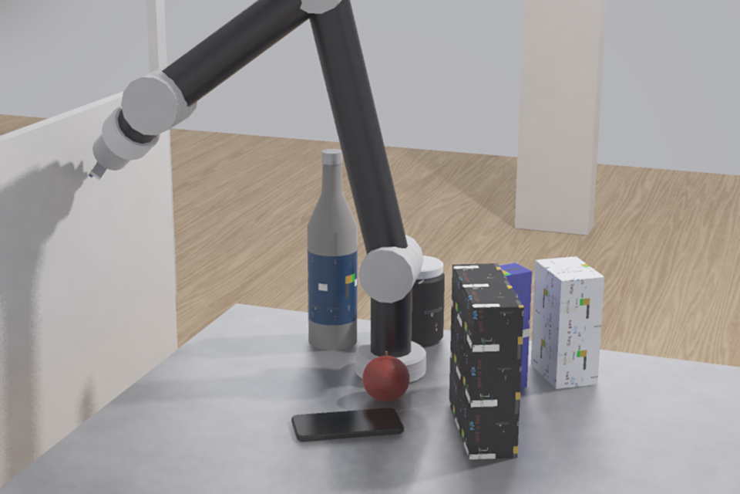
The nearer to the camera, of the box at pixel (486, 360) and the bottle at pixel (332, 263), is the box.
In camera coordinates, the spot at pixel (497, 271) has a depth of 1.7 m.
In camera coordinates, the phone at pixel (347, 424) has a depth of 1.7 m.
